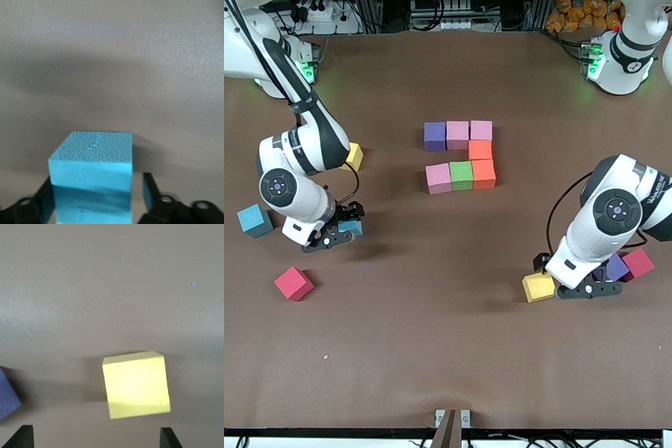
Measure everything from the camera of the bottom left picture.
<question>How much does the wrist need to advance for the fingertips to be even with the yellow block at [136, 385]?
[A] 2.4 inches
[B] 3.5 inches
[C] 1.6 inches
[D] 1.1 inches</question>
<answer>A</answer>
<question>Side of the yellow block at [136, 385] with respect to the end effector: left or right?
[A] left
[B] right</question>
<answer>B</answer>
